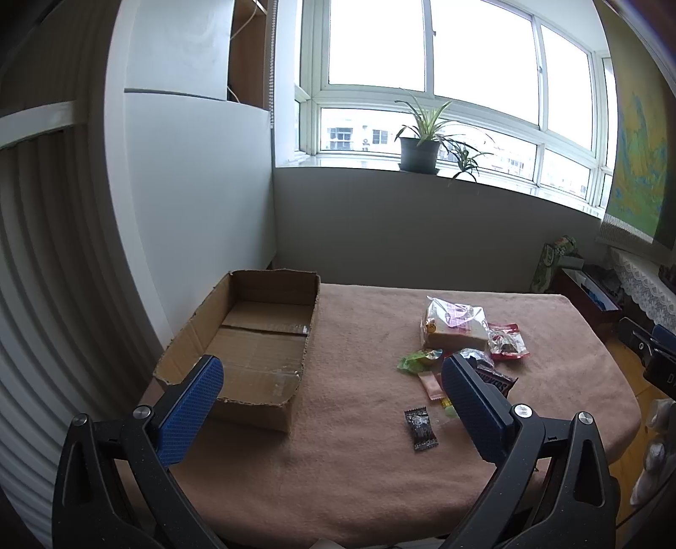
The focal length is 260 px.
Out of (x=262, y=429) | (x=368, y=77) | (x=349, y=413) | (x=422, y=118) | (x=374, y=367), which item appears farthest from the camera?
(x=368, y=77)

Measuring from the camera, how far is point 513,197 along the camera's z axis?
777 mm

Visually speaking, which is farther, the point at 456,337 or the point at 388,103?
the point at 388,103

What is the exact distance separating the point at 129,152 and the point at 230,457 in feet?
1.260

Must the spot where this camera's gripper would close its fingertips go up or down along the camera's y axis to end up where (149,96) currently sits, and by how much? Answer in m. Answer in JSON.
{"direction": "up", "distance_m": 0.290}

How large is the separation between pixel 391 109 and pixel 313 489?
1.702m

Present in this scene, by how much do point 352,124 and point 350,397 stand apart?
1.568 meters

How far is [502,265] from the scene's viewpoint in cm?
91.3

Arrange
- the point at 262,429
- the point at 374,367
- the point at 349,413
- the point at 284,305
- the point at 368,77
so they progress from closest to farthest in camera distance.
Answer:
the point at 262,429 → the point at 349,413 → the point at 374,367 → the point at 284,305 → the point at 368,77

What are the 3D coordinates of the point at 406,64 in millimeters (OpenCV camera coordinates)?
(448, -1321, 1137)

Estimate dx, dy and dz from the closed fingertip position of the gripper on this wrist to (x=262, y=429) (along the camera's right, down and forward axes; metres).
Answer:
(-0.079, 0.133, 0.120)

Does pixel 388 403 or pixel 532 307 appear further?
pixel 532 307

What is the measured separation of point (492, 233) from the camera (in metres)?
0.855

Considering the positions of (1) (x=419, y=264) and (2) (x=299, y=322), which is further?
(1) (x=419, y=264)

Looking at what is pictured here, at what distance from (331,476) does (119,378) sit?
42.9 centimetres

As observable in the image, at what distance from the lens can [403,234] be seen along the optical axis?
89.8cm

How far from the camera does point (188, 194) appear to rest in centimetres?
39.0

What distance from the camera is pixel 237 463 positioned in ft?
0.684

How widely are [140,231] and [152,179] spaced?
7.9cm

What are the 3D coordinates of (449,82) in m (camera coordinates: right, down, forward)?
(0.737, -1.251, 1.170)

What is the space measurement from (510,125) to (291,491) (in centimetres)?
202.2

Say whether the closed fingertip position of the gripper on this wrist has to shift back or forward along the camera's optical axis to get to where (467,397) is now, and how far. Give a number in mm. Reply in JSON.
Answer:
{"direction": "back", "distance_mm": 52}

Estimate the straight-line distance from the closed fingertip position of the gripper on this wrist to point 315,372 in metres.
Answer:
0.222

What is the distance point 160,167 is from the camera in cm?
30.0

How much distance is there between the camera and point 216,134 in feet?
1.453

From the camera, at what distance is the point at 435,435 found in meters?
0.242

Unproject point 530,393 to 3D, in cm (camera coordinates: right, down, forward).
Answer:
(28.6, 16.4, 27.0)
